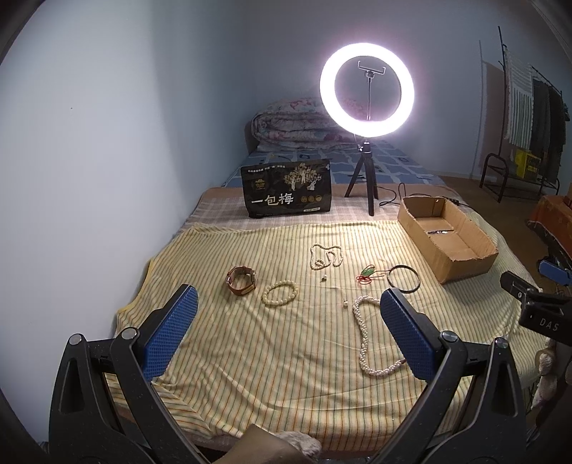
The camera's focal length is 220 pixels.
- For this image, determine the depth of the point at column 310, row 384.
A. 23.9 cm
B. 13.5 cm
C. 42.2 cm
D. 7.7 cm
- A
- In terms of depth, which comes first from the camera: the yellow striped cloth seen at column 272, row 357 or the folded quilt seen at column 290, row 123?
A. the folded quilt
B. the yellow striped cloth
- B
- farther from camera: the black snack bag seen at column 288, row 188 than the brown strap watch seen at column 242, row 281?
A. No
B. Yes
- B
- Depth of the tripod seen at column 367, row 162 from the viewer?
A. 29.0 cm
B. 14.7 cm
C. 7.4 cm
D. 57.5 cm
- D
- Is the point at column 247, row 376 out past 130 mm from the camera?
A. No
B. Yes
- B
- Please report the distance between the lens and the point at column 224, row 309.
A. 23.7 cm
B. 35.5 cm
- B
